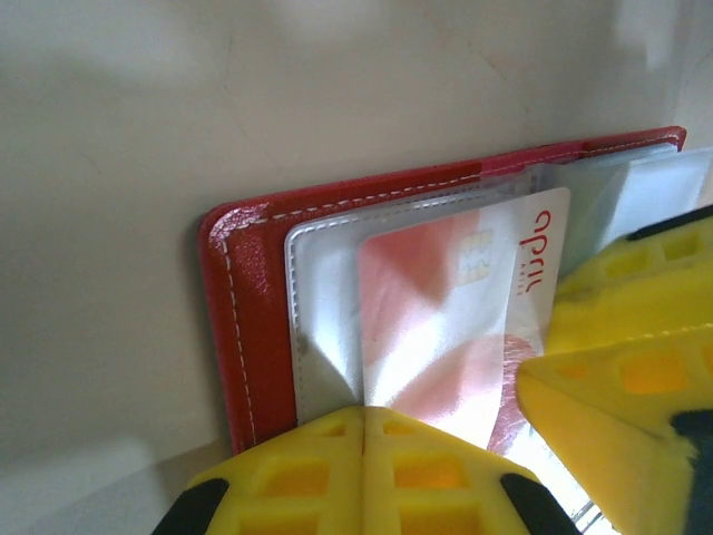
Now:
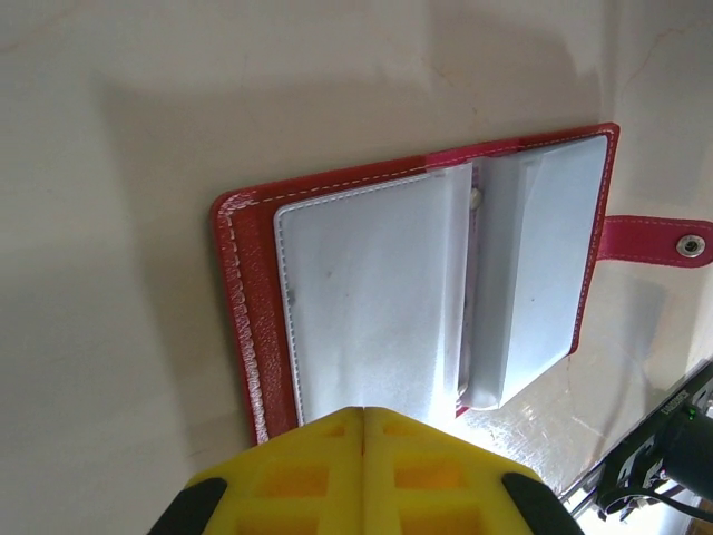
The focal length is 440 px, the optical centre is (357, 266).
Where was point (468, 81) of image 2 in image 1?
[533, 68]
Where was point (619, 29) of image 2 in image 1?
[699, 14]
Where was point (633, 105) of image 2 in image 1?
[697, 107]
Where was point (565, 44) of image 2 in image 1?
[641, 28]
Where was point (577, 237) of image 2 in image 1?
hidden
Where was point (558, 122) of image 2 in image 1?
[621, 123]
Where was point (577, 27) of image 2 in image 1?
[657, 7]
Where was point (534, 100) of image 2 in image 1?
[600, 96]
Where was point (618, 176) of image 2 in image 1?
hidden
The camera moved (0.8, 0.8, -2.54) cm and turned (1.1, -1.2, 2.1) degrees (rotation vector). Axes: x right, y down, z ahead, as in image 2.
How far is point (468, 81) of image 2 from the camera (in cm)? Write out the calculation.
In image 1: (533, 68)
Lens distortion: small
With the camera's turn undone = (533, 68) rotated by (-1.1, 1.2, -2.1) degrees = (535, 70)
Shift in x = 535 - 468 = 67 px
Pixels from centre = 535 - 357 = 178 px
Depth = (focal length · move right - pixels from centre · move ahead) / shift = (440 · 0.8 - 178 · (-2.54)) / 67 = (352 - (-452.12)) / 67 = 804.12 / 67 = 12.0 cm
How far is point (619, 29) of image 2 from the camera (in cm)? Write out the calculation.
In image 1: (699, 14)
Lens distortion: small
With the camera's turn undone = (699, 14) rotated by (-1.1, 1.2, -2.1) degrees = (701, 9)
Shift in x = 701 - 619 = 82 px
Pixels from centre = 701 - 357 = 344 px
Depth = (focal length · move right - pixels from centre · move ahead) / shift = (440 · 0.8 - 344 · (-2.54)) / 82 = (352 - (-873.76)) / 82 = 1225.76 / 82 = 14.9 cm
